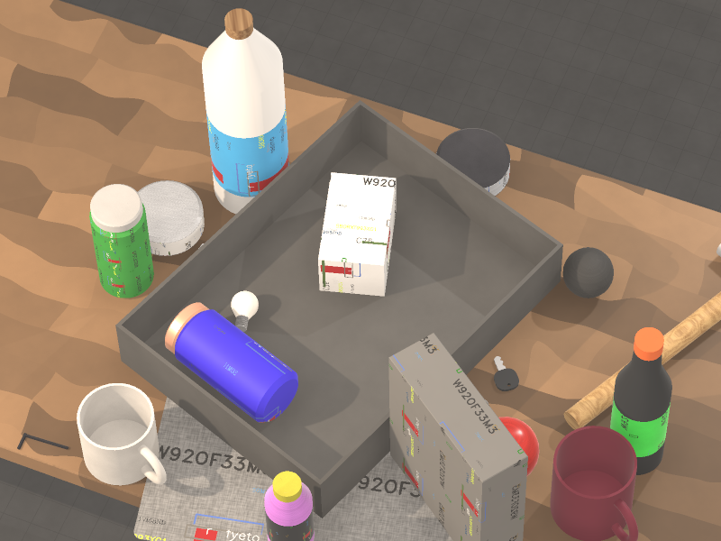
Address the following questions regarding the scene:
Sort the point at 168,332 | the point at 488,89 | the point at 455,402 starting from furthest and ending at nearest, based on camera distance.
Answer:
the point at 488,89 → the point at 168,332 → the point at 455,402

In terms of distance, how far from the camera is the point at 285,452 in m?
3.250

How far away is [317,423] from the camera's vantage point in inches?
128.69

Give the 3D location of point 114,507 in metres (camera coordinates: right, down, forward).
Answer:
(-0.324, 0.312, 3.954)

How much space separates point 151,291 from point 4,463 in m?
0.707

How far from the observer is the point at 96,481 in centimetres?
324.0

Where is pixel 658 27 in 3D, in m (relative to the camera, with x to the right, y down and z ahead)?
(0.434, -0.354, 4.368)

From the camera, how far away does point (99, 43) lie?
11.676 ft

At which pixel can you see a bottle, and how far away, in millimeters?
[643, 400], 3108 millimeters

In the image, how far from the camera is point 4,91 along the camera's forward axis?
11.559ft

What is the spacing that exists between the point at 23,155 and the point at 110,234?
0.873 ft

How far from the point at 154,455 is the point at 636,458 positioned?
0.509 m

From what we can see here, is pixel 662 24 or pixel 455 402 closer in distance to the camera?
pixel 455 402

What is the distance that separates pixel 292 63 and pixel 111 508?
76.2 centimetres

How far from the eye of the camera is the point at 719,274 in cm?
336.9

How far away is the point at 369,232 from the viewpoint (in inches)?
130.90

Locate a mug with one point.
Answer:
(120, 435)

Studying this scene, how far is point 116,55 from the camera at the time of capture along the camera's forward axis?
3.549m

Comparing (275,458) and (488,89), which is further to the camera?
(488,89)
